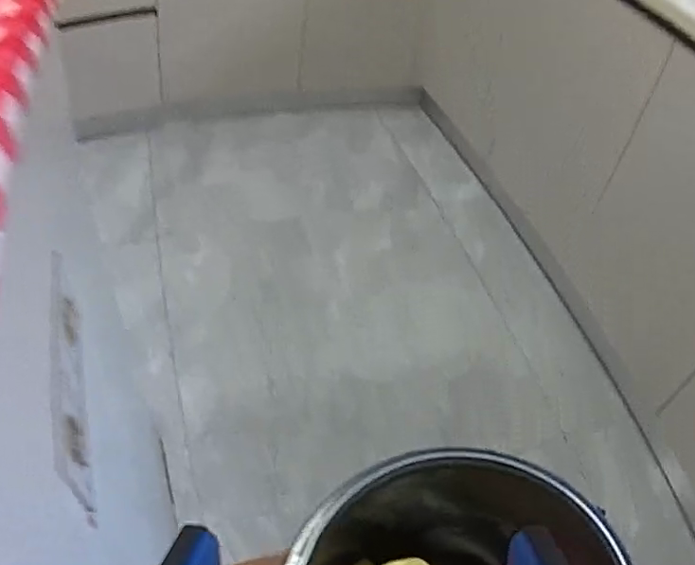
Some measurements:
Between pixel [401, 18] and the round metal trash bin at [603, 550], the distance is 1.78 m.
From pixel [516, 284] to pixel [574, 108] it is 0.49 m.
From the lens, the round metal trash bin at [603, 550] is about 0.34 m away.
